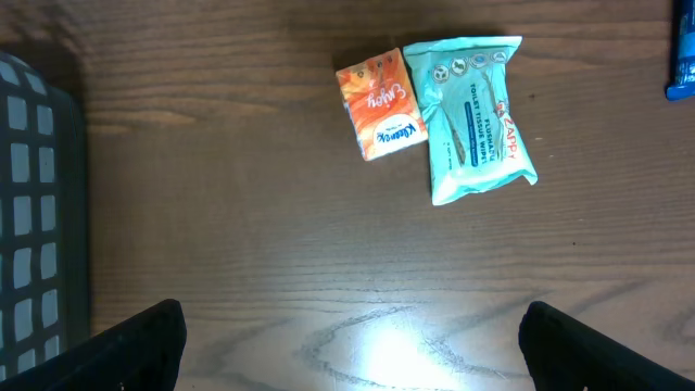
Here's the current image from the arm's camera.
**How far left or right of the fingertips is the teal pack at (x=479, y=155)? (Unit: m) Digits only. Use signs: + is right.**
0.095

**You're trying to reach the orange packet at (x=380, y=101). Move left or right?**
right

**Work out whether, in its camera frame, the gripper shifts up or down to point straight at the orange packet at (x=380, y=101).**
up

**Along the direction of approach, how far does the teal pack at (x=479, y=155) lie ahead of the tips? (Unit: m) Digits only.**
0.174

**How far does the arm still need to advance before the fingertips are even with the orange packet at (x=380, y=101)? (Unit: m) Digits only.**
0.204

